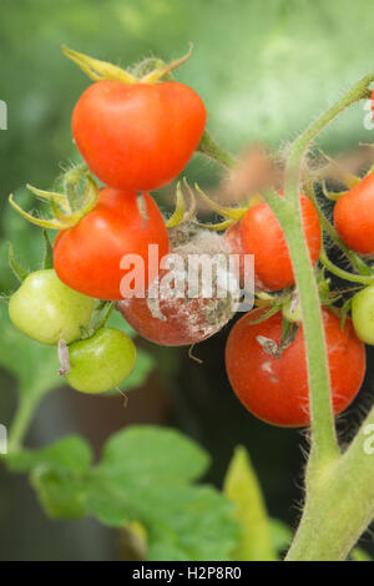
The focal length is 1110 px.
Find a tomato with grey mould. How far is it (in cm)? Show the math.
Location: (185, 307)
Edge pixels: (147, 339), (226, 248)
Size in the image = √((226 − 147)² + (339 − 248)²) = 121 px
True size ≈ 3.5 cm
Depth = focal length × true size / size in the image = 1110 × 3.5 / 121 = 32.1 cm
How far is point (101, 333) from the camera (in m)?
0.320
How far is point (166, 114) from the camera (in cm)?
27.8
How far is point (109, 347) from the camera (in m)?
0.318
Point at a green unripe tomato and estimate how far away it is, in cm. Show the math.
Location: (49, 308)
Edge pixels: (11, 296), (87, 323)
Size in the image = √((87 − 11)² + (323 − 296)²) = 81 px
True size ≈ 2.3 cm
Depth = focal length × true size / size in the image = 1110 × 2.3 / 81 = 31.5 cm
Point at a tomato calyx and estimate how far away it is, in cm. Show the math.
Location: (121, 74)
Edge pixels: (65, 55), (182, 64)
Size in the image = √((182 − 65)² + (64 − 55)²) = 117 px
True size ≈ 3.0 cm
Depth = focal length × true size / size in the image = 1110 × 3.0 / 117 = 28.5 cm
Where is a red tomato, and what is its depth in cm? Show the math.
Location: (289, 370)
Edge pixels: (227, 369), (364, 367)
Size in the image = √((364 − 227)² + (369 − 367)²) = 137 px
True size ≈ 4.3 cm
Depth = focal length × true size / size in the image = 1110 × 4.3 / 137 = 34.8 cm
